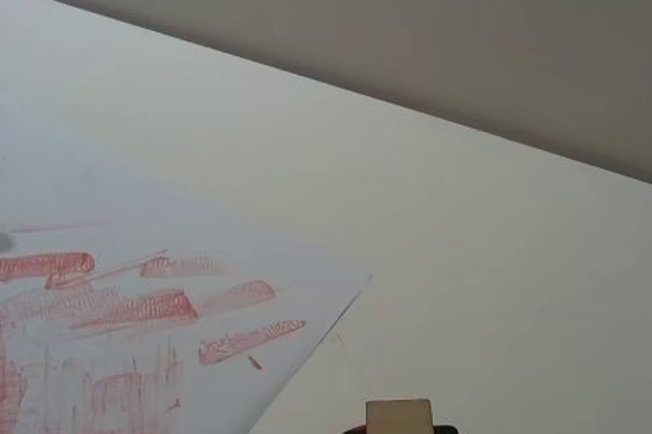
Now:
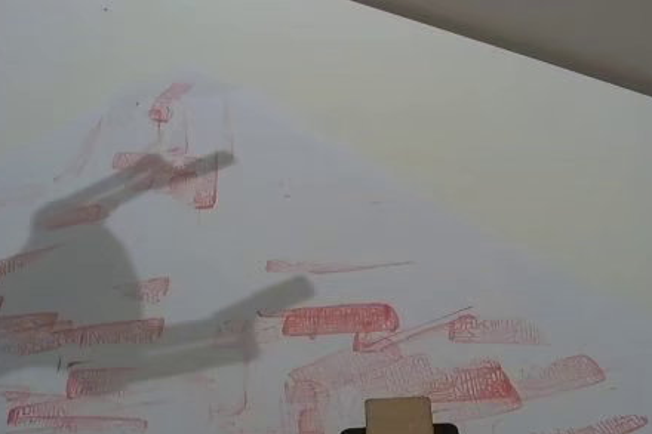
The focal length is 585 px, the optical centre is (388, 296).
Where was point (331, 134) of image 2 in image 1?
[50, 119]
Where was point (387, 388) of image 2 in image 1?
[73, 317]
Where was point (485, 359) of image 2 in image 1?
[170, 288]
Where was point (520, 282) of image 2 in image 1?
[212, 229]
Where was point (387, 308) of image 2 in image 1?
[85, 255]
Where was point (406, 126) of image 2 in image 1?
[127, 113]
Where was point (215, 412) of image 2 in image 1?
out of view
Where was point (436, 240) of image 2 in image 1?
[139, 201]
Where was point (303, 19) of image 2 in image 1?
[36, 25]
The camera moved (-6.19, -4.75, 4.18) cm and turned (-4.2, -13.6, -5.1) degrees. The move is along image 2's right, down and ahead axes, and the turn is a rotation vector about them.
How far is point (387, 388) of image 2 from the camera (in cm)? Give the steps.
In image 1: (73, 317)
Lens distortion: small
Without the rotation = (73, 317) rotated by (4.2, 13.6, 5.1) degrees = (235, 254)
Disparity in x = 235 - 387 = -152 px
Pixels from centre = 235 - 388 = -153 px
Depth = (focal length * move right - pixels from centre * move ahead) / disparity = (585 * (-6.19) - (-153) * 4.18) / (-152) = (-3621.15 - (-639.54)) / (-152) = -2981.61 / (-152) = 19.6 cm
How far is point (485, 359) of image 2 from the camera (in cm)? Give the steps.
In image 1: (170, 288)
Lens distortion: small
Without the rotation = (170, 288) rotated by (4.2, 13.6, 5.1) degrees = (320, 234)
Disparity in x = 320 - 485 = -165 px
Pixels from centre = 320 - 388 = -68 px
Depth = (focal length * move right - pixels from centre * move ahead) / disparity = (585 * (-6.19) - (-68) * 4.18) / (-165) = (-3621.15 - (-284.24)) / (-165) = -3336.91 / (-165) = 20.2 cm
